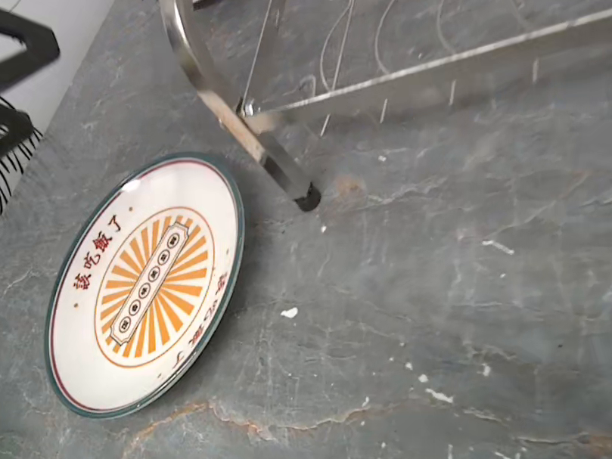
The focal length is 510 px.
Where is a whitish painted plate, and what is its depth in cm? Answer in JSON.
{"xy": [147, 273], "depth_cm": 40.2}
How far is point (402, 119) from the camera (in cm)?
31.4
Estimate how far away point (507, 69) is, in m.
0.283
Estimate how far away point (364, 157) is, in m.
0.319
